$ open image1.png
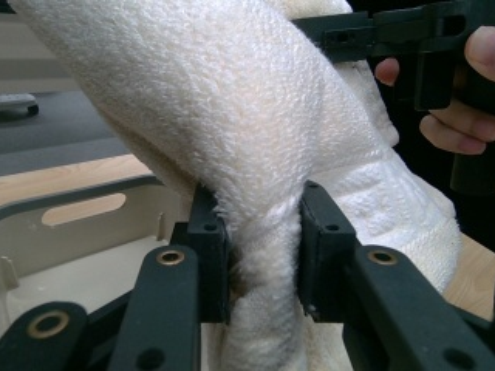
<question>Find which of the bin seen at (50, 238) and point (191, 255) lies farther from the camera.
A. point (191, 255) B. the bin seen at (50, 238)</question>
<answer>B</answer>
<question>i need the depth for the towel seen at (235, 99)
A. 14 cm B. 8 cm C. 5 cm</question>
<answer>B</answer>
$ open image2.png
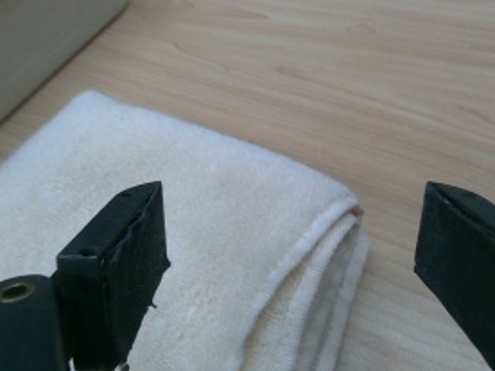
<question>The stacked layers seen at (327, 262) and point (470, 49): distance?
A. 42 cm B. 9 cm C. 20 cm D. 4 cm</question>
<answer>C</answer>
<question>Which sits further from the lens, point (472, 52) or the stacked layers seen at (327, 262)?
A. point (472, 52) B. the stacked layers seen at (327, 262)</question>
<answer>A</answer>
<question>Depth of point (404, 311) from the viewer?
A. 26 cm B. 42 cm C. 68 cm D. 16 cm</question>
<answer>D</answer>
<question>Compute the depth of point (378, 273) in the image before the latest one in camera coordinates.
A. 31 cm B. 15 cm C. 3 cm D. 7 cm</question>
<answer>D</answer>
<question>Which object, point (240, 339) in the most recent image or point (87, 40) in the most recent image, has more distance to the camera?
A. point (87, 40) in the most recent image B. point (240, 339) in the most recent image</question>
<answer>A</answer>
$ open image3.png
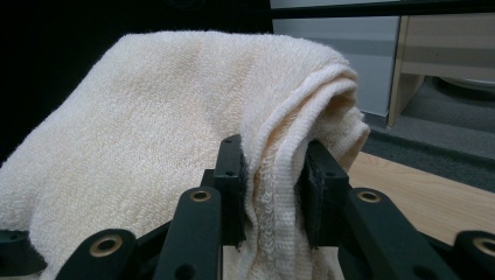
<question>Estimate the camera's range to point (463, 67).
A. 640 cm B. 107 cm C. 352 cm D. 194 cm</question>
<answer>B</answer>
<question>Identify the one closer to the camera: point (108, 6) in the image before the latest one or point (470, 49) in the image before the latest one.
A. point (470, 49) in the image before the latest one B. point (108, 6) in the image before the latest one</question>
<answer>A</answer>
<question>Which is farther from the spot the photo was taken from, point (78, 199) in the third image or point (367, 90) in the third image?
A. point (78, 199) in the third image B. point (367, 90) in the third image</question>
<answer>B</answer>
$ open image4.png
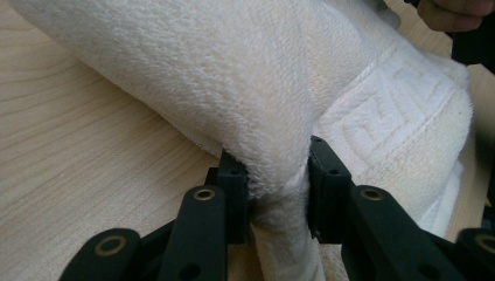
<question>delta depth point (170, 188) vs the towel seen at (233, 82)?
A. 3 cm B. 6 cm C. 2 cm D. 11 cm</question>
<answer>A</answer>
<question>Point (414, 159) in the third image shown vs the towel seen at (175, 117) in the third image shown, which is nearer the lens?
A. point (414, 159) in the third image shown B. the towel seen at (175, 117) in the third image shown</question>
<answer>B</answer>
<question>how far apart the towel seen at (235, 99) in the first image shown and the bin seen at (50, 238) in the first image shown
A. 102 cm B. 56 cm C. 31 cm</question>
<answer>C</answer>
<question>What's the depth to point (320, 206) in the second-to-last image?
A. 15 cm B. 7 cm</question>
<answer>B</answer>
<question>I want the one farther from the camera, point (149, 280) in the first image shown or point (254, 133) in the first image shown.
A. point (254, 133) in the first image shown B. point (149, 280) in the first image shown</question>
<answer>A</answer>
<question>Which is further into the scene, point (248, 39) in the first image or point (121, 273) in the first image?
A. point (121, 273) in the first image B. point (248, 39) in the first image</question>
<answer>A</answer>
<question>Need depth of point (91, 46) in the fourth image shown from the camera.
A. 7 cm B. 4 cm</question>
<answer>A</answer>
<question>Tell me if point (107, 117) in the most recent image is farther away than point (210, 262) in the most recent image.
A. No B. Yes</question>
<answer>B</answer>
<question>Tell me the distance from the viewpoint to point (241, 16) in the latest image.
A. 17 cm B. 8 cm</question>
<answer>B</answer>
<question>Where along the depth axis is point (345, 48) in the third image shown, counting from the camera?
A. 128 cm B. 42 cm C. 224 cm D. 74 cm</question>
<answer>A</answer>
